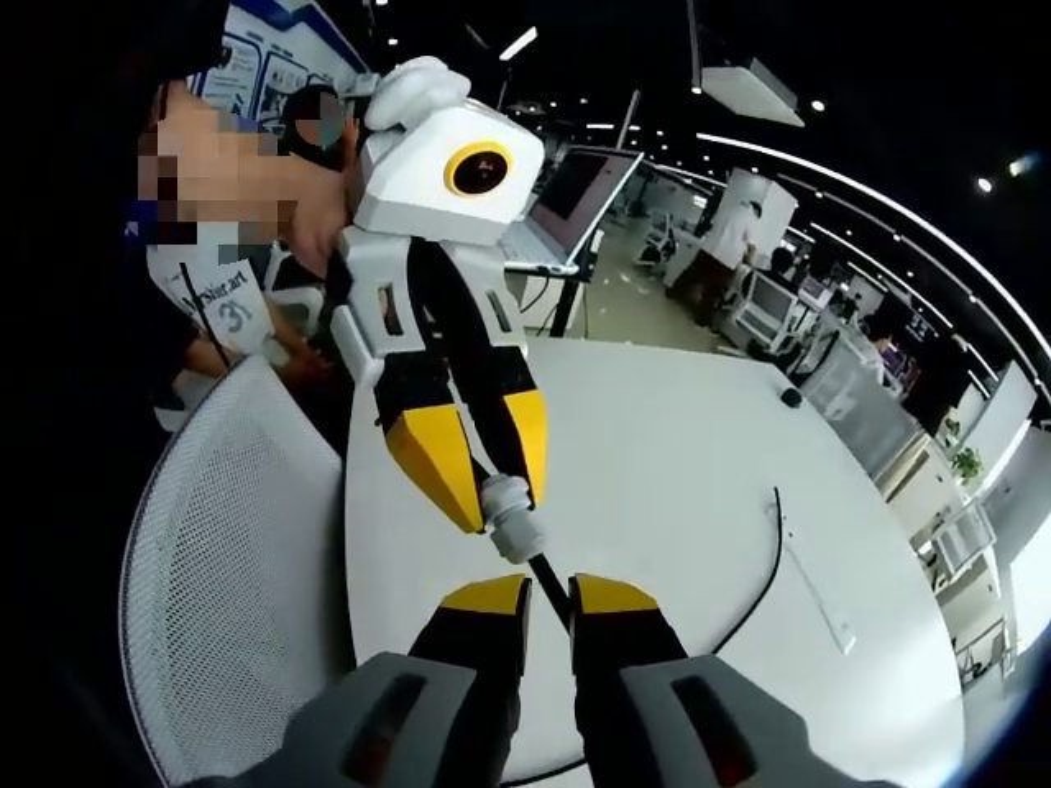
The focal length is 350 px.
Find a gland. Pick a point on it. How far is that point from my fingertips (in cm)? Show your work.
Where the fingertips would meet: pixel (548, 568), depth: about 12.5 cm
Gland: pixel (511, 519), depth: about 12.0 cm
Ahead = object depth - fingertip depth = 12.0 - 12.5 = -0.5 cm
Right of the fingertips: about -1.4 cm
Down from the fingertips: about -2.3 cm
Straight-line distance = sqrt(ahead^2 + right^2 + down^2) = sqrt((-0.5)^2 + (-1.4)^2 + (-2.3)^2) = 2.7 cm
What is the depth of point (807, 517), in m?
0.471
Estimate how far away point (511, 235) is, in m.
0.649
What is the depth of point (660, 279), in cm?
404.1
